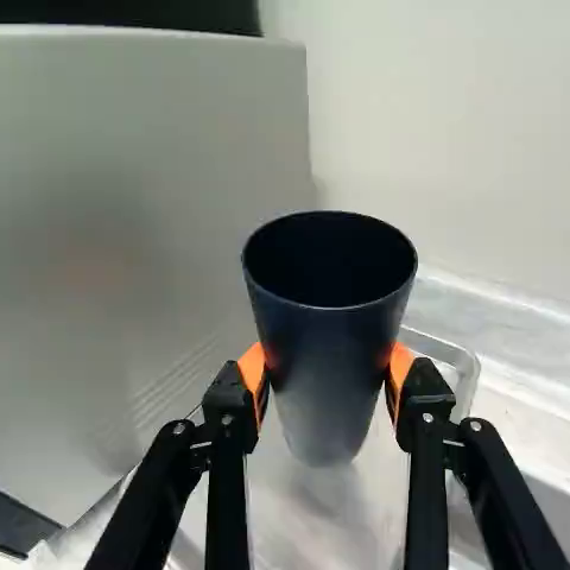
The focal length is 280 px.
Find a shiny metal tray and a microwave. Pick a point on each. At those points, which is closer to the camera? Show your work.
Shiny metal tray: pixel (462, 362), depth ≈ 34.5 cm
Microwave: pixel (113, 238), depth ≈ 17.7 cm
Comparison: 17.7 < 34.5
Closer: microwave
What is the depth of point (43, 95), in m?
0.130
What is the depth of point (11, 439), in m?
0.162
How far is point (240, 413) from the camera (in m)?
0.126
